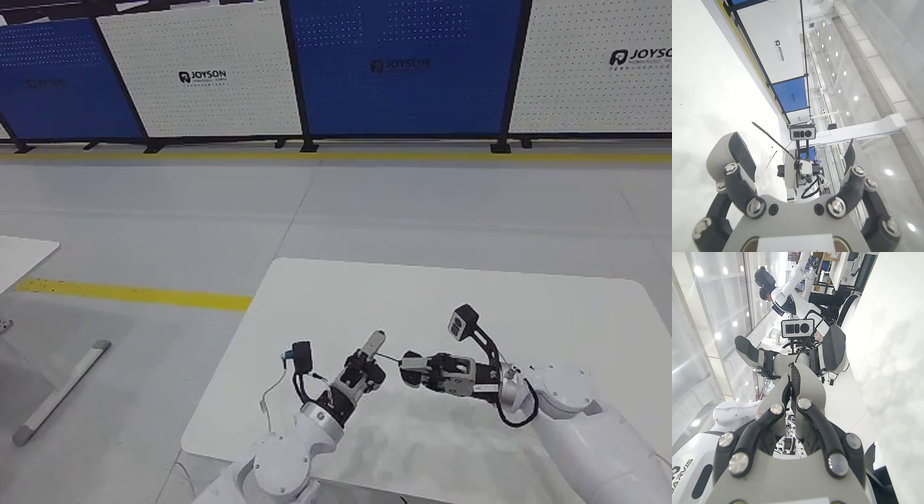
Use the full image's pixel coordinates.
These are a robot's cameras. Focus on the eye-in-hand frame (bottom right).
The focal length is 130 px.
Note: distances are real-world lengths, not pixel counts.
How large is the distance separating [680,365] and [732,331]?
1689mm

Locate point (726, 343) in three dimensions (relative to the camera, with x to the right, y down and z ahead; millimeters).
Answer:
(-2227, -1095, 3946)

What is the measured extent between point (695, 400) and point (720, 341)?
1.753 metres

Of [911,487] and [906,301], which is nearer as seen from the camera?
[911,487]

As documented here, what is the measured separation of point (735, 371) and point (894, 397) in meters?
4.762

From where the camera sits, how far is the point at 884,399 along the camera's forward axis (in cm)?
24.7

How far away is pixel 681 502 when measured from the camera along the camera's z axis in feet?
1.003

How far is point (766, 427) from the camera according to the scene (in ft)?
0.254

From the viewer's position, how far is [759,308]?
16.068 ft

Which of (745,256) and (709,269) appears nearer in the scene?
(709,269)

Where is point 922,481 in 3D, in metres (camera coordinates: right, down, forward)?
(0.151, 0.124, 0.157)

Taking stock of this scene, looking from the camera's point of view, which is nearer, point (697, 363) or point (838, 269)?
point (838, 269)

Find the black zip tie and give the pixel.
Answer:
(797, 357)

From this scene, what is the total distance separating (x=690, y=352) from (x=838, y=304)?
3.592m

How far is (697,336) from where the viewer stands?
311.0cm

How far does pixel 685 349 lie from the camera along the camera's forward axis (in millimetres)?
3086

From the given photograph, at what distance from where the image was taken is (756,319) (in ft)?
15.580

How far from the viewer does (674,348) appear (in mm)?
2868
